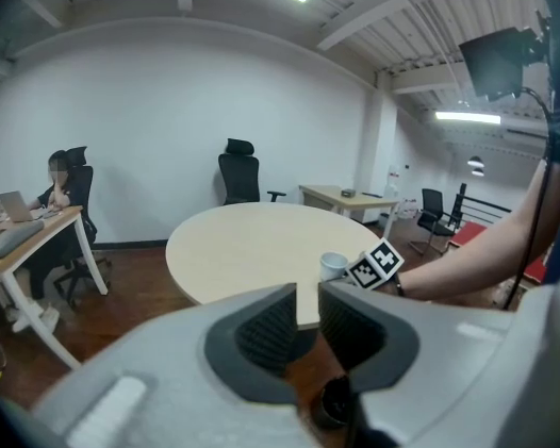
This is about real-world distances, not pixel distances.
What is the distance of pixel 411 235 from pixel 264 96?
3.070 m

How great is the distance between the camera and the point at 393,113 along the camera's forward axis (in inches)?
70.70

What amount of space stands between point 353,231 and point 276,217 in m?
0.418

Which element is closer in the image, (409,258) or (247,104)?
(247,104)

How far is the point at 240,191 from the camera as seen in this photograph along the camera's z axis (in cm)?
153.8

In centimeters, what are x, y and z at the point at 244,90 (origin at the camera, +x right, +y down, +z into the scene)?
(-38.9, -130.1, 127.7)

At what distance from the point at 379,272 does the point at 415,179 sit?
4.400 meters

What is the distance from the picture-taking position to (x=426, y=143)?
110.30 inches

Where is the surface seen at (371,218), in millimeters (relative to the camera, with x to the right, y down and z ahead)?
(1550, -66, 2492)

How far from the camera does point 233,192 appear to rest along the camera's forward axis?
1.494 m

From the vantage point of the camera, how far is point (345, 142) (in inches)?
76.56

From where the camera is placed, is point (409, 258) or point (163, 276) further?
point (409, 258)

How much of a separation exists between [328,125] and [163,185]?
2.002 metres

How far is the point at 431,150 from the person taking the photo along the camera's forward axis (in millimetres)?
3014

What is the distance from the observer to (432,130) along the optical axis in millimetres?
2741

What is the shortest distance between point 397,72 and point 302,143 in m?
2.006

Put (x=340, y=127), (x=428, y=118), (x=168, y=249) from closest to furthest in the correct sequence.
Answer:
(x=168, y=249) < (x=340, y=127) < (x=428, y=118)

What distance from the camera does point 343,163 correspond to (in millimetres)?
2071

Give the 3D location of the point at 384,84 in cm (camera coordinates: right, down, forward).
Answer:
(151.4, -204.2, 154.5)

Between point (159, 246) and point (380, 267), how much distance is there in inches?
79.81

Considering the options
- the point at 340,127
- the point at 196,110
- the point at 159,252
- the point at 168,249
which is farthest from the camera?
the point at 340,127

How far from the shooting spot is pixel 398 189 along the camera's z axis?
9.601 ft

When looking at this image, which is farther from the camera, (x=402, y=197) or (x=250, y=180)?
(x=402, y=197)
